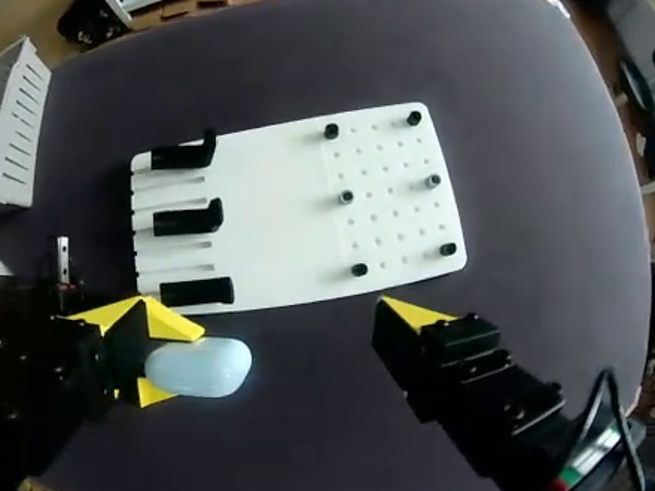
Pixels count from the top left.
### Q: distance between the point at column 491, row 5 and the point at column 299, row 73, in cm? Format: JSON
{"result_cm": 31.3}

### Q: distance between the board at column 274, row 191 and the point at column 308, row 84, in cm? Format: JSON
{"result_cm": 11.6}

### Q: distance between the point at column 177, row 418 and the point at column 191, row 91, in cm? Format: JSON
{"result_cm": 33.9}

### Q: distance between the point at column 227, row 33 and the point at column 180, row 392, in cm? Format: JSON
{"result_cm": 35.1}

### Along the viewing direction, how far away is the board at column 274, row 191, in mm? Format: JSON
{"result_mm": 264}

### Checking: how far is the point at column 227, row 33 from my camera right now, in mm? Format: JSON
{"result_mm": 283}

